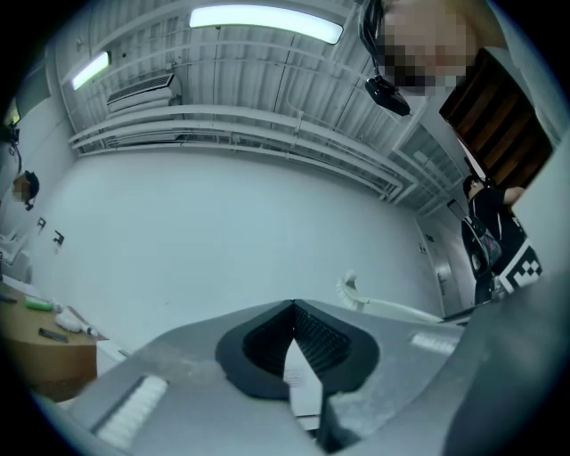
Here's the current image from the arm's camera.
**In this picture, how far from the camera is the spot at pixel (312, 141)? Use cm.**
Roughly 120.7cm.

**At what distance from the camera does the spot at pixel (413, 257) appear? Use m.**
It's about 1.243m away.

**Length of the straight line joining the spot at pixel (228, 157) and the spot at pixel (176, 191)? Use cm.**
It's about 66.9cm.

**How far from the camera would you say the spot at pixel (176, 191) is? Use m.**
The depth is 0.909m.

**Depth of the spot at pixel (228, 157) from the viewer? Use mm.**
Maybe 1287mm.

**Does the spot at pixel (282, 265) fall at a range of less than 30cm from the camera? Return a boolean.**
false

